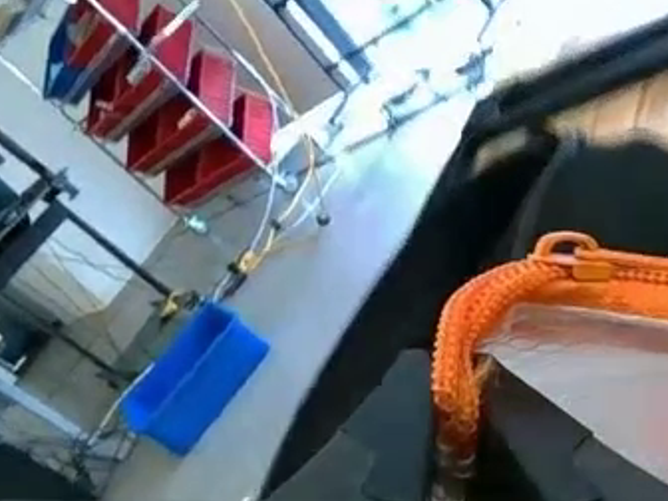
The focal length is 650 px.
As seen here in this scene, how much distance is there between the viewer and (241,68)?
13.190 ft

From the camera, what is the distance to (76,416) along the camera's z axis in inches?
135.20

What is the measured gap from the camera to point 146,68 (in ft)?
12.31

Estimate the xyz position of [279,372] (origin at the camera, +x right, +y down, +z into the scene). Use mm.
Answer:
(-204, 469, 2474)

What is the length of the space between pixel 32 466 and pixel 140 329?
3.917 ft

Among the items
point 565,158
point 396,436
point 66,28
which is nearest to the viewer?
point 396,436

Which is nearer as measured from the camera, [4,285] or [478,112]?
[478,112]

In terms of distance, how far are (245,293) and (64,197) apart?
99.8cm

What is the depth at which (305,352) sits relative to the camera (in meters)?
2.45

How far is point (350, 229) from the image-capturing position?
3017mm

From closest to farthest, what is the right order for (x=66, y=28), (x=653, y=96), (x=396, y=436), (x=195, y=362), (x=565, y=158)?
(x=396, y=436) < (x=565, y=158) < (x=653, y=96) < (x=195, y=362) < (x=66, y=28)

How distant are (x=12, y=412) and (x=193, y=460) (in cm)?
120.0

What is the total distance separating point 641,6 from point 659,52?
0.339ft

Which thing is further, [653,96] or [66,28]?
[66,28]

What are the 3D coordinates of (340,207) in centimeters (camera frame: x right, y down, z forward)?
(4.3, -21.8, 334.9)

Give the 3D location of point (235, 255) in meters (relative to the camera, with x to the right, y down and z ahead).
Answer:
(-0.557, 0.032, 3.767)

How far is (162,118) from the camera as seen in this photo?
4.08 meters

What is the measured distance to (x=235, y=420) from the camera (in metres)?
2.44

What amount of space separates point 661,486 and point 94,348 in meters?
3.90

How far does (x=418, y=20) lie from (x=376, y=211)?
1.34 m

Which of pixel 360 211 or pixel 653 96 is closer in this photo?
pixel 653 96

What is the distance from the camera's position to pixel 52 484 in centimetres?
268.3

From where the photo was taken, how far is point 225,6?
12.528 feet
